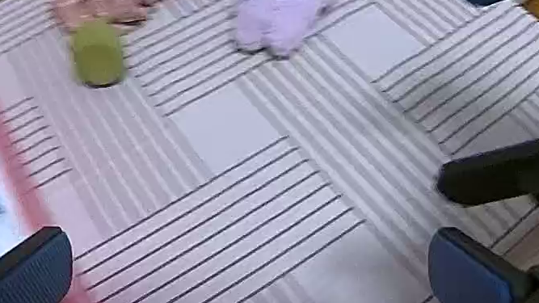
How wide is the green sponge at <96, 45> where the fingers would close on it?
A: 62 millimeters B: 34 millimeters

B

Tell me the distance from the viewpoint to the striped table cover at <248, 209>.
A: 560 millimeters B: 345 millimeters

B

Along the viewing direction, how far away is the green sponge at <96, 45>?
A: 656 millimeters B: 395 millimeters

B

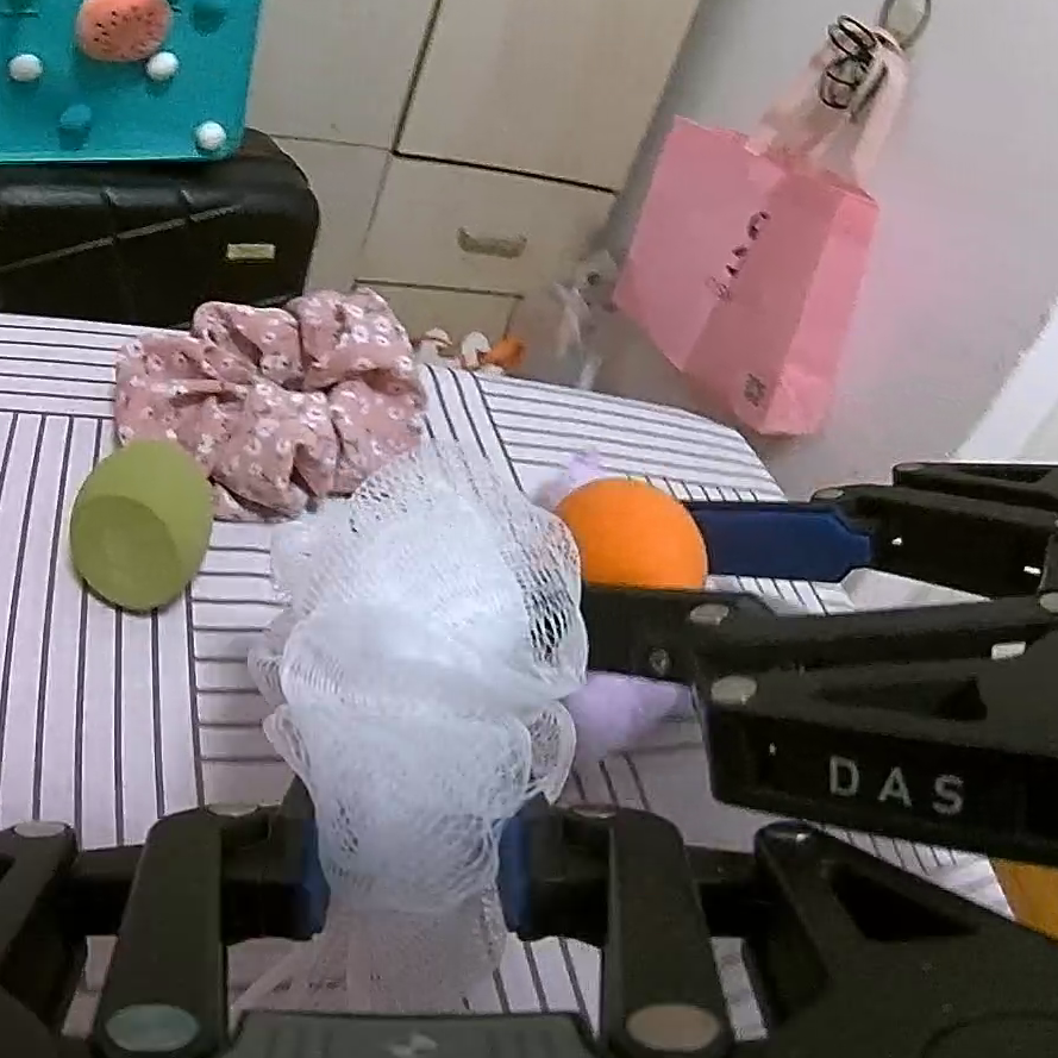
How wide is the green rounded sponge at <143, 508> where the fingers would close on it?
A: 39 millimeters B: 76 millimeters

A

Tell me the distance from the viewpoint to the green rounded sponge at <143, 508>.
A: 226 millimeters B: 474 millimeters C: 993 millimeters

A

